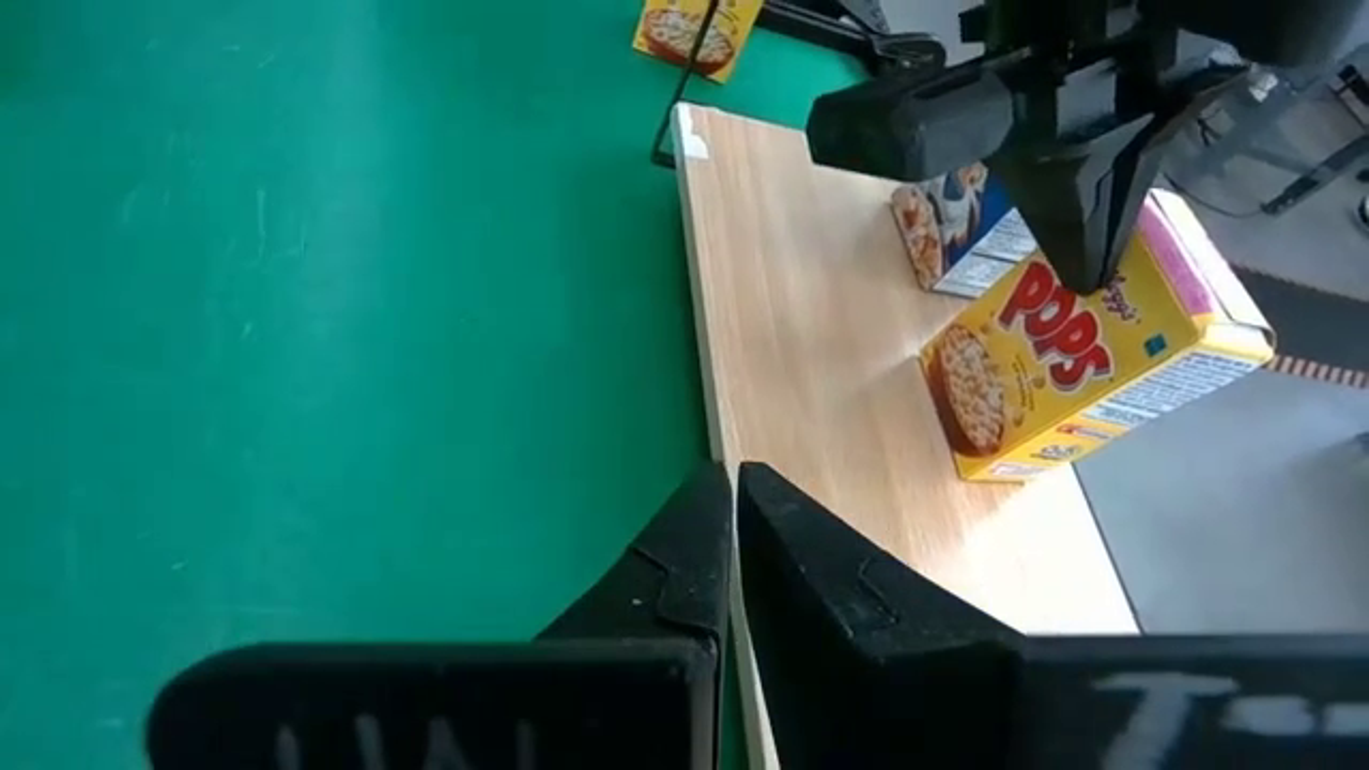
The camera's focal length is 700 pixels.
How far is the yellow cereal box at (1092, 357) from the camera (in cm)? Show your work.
True size ≈ 8.0 cm
Edge pixels: (1036, 253), (1129, 426)
Size in pixels = sqrt((1129 - 1036)^2 + (426 - 253)^2) = 196 px
Depth = focal length * true size / size in pixels = 700 * 8.0 / 196 = 28.6 cm
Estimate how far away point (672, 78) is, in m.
0.495
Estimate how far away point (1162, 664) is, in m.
0.036
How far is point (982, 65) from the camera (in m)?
0.208
